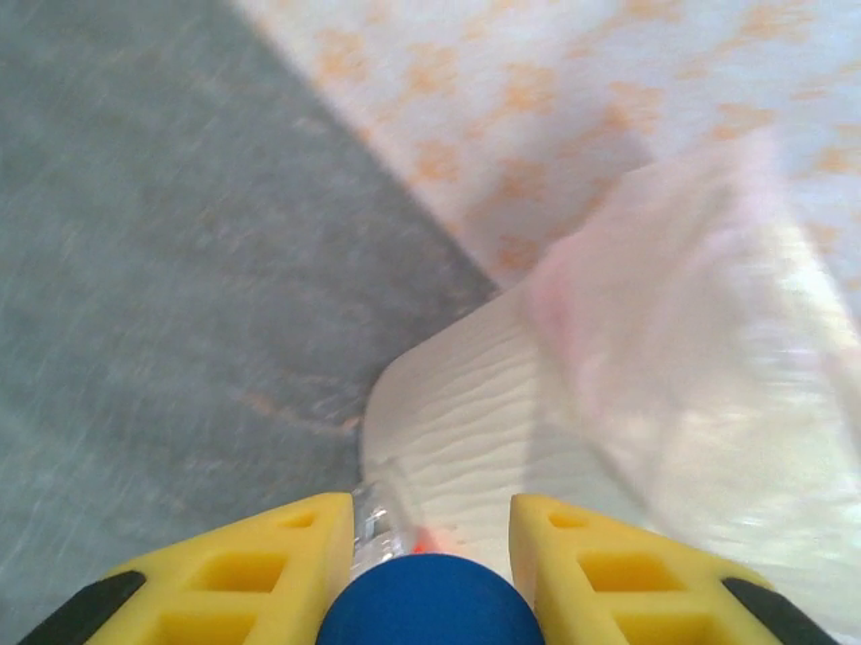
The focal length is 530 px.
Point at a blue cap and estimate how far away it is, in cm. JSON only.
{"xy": [396, 610], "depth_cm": 5.7}
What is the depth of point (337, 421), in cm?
40.5
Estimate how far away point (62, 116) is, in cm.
34.3
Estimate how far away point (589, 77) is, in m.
0.47
